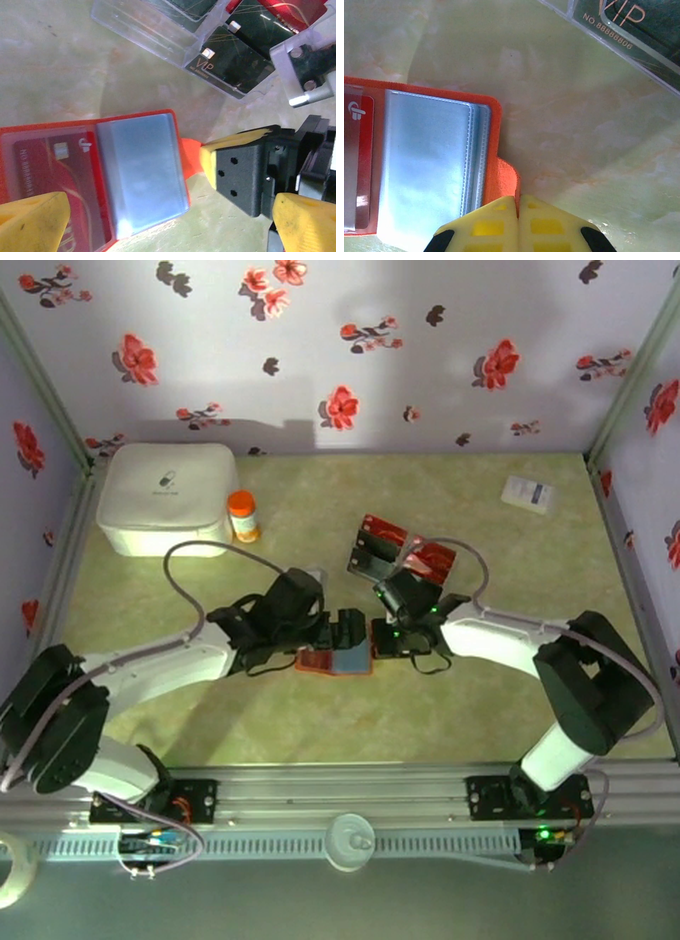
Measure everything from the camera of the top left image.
> which is nearer, pixel x=3, y=88 or pixel x=324, y=34
pixel x=324, y=34
> Which of pixel x=11, y=100 or pixel x=222, y=10 is the shorter distance from the camera?
pixel x=11, y=100
> Estimate the camera's range to the bluish plastic sleeve at x=141, y=168.
0.171 m
> Which one is deeper in the image, pixel x=151, y=165 or pixel x=51, y=230?
pixel x=151, y=165
> For this image, determine the depth of pixel x=157, y=127.
0.181 m
> Estimate the distance that separates the bluish plastic sleeve at x=141, y=168 and pixel x=151, y=165.
0.009 m
